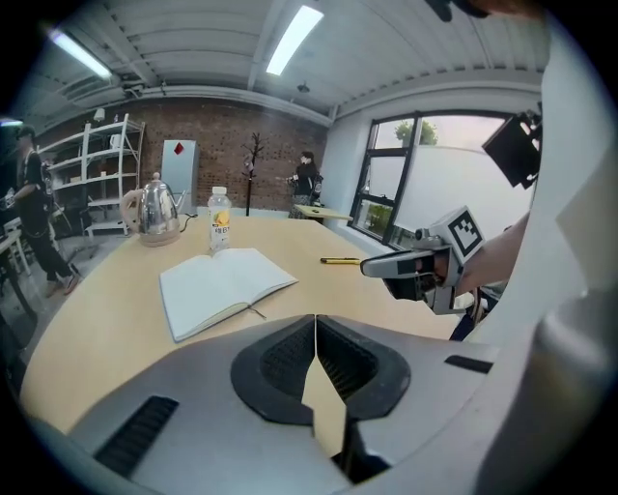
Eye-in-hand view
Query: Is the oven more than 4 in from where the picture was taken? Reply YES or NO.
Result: no oven in view
Query: How far does the camera sit from the notebook? Answer in inches.
Result: 10.1
